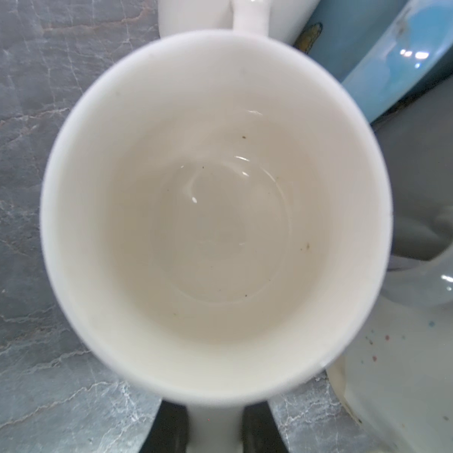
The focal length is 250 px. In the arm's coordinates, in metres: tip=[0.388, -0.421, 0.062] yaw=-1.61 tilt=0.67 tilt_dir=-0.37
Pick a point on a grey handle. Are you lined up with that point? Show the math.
Grey handle: at (450, 278)
Where the gripper would land if it went straight down: (191, 336)
Offset right in the image ≈ 0.068 m
Offset up in the image ≈ 0.032 m
Image right, in the arm's axes = (cos(yaw), sin(yaw)) = (cos(-1.61), sin(-1.61)) = (-0.039, -0.999)
Image up, in the arm's axes = (-sin(yaw), cos(yaw)) = (0.999, -0.039)
Move = offset right × image right + offset up × image up = 0.068 × (-0.039, -0.999) + 0.032 × (0.999, -0.039) = (0.029, -0.069) m
New position = tip + move = (0.388, -0.421) + (0.029, -0.069) = (0.417, -0.490) m
Distance to move = √(0.029² + (-0.069)²) = 0.075 m
Lined up (within 0.02 m)? 0.075 ≥ 0.02, so no
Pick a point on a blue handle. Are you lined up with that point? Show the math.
Blue handle: at (411, 59)
Where the gripper would land if it went straight down: (191, 336)
Offset right in the image ≈ 0.051 m
Offset up in the image ≈ 0.095 m
Image right, in the arm's axes = (cos(yaw), sin(yaw)) = (cos(-1.61), sin(-1.61)) = (-0.039, -0.999)
Image up, in the arm's axes = (-sin(yaw), cos(yaw)) = (0.999, -0.039)
Move = offset right × image right + offset up × image up = 0.051 × (-0.039, -0.999) + 0.095 × (0.999, -0.039) = (0.093, -0.055) m
New position = tip + move = (0.388, -0.421) + (0.093, -0.055) = (0.481, -0.476) m
Distance to move = √(0.093² + (-0.055)²) = 0.108 m
Lined up (within 0.02 m)? 0.108 ≥ 0.02, so no
